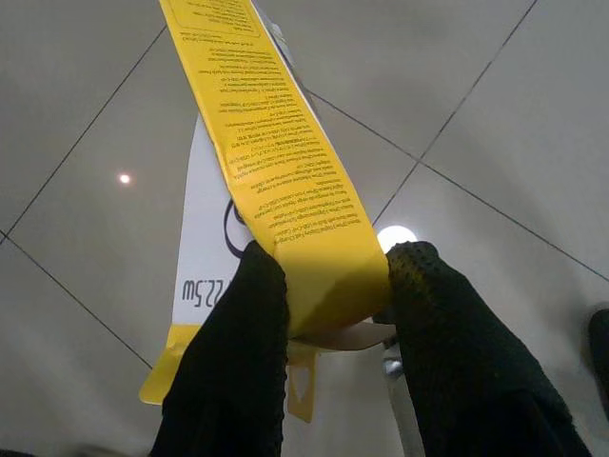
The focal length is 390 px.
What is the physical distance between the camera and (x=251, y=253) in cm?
9.5

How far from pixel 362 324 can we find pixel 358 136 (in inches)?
23.05

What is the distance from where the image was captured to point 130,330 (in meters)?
0.689

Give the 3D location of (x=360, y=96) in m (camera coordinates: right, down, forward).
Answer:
(0.092, -0.227, 0.666)

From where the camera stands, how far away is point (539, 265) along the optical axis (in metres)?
0.588

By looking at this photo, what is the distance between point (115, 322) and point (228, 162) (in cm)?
69.8

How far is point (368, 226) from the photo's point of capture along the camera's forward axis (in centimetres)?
10.5

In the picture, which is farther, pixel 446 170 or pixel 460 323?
pixel 446 170

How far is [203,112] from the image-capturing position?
119 mm

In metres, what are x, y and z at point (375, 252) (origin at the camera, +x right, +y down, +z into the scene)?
(0.018, 0.007, 0.101)

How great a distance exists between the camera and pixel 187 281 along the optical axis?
0.142 meters

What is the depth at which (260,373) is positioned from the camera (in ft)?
0.211

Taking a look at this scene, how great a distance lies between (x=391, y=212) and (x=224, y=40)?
523mm

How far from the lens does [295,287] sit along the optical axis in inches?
3.74

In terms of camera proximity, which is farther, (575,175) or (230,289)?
(575,175)

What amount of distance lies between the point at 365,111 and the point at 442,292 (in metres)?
0.630

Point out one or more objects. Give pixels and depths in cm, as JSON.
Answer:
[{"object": "long yellow wrapper", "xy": [276, 151], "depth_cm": 11.7}]

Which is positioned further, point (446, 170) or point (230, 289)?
point (446, 170)
